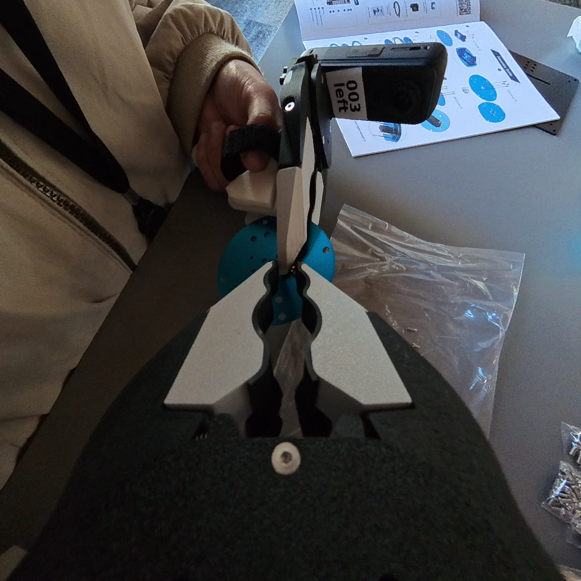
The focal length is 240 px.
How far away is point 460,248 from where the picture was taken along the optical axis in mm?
245

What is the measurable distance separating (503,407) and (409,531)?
0.233 m

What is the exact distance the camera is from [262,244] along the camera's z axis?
0.167 metres

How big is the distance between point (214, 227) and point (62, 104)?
125 mm

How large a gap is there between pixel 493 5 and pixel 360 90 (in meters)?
0.463

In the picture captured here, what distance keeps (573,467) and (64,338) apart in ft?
1.292

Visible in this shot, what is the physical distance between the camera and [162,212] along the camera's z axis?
240mm

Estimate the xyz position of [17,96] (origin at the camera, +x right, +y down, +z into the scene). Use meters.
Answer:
(-0.133, -0.095, 0.119)

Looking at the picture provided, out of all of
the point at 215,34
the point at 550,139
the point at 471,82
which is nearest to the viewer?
the point at 215,34

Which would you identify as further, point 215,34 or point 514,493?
point 215,34

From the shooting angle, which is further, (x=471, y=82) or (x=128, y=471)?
(x=471, y=82)

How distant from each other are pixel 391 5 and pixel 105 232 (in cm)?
49.8

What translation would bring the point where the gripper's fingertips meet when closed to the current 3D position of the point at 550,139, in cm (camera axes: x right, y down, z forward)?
(32.6, -17.4, 15.3)

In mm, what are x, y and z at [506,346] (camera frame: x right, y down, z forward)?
(194, 50, 219)

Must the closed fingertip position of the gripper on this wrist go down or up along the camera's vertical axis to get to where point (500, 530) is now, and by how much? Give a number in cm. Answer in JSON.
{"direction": "down", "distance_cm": 5.8}

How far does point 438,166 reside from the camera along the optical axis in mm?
283

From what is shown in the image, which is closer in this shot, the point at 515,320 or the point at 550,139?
the point at 515,320

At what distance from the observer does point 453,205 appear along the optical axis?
266 mm

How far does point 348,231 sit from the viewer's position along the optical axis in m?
0.246

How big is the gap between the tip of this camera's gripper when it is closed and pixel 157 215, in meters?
0.160

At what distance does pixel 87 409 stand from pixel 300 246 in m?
0.204

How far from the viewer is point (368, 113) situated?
0.200 meters

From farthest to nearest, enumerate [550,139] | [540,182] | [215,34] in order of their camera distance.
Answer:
1. [550,139]
2. [540,182]
3. [215,34]

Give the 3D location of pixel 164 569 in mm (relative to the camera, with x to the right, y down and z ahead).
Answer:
(-19, 42, 37)

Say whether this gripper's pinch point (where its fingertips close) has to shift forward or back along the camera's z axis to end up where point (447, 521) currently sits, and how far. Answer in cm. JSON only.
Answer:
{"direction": "back", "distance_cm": 11.1}

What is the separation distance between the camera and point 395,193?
0.269 meters

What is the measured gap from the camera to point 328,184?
26.7cm
